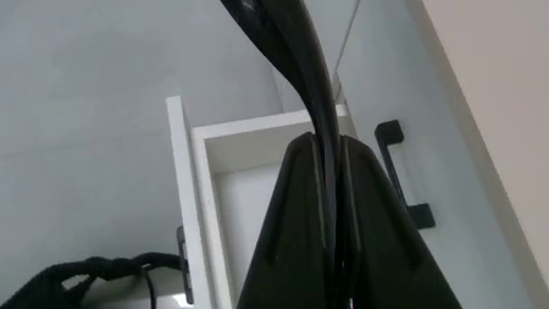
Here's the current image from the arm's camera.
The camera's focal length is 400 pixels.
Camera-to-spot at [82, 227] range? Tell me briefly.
Looks like 39.7 inches.

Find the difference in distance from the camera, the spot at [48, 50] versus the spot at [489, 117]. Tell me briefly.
Something like 37.6 inches.

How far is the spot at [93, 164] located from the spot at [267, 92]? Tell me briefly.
My estimate is 19.7 inches.

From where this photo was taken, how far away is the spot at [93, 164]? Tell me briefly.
Somewhere near 41.9 inches.

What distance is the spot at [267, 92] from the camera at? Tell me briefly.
The depth is 44.0 inches.

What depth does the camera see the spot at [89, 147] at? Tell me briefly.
About 42.6 inches from the camera.

